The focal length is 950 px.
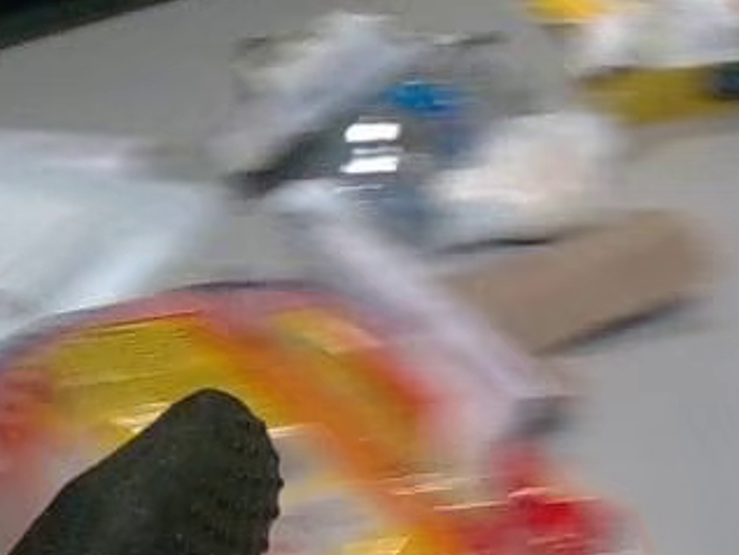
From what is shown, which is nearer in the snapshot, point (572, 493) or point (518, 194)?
point (572, 493)

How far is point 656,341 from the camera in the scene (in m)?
0.282

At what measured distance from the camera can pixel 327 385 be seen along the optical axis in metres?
0.209

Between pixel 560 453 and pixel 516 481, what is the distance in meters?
0.038

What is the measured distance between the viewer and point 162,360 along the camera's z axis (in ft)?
0.671

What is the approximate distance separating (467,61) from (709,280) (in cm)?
16.0

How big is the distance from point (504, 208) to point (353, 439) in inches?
6.52

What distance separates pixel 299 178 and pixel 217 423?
0.324 meters

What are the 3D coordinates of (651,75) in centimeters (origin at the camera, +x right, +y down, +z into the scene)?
(12.8, -9.2, 42.6)

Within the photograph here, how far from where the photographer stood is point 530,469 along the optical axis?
0.706 ft

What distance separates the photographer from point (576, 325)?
28.3cm

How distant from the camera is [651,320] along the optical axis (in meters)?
0.293

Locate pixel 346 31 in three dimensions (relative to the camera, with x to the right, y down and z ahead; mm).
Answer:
(-9, -107, 429)

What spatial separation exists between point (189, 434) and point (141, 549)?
0.060 ft

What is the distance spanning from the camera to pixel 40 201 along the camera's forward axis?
31.8 centimetres

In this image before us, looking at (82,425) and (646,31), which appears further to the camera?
(646,31)

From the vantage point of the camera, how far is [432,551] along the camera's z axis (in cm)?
17.4

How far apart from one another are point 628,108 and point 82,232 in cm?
25.3

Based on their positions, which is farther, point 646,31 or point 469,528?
point 646,31

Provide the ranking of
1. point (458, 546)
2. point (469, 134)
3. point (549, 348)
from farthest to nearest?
point (469, 134) > point (549, 348) > point (458, 546)

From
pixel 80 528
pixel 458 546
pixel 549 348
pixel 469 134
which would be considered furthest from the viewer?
pixel 469 134

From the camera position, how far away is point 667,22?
427 mm

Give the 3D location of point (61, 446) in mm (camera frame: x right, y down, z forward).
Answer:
(-59, 33, 192)
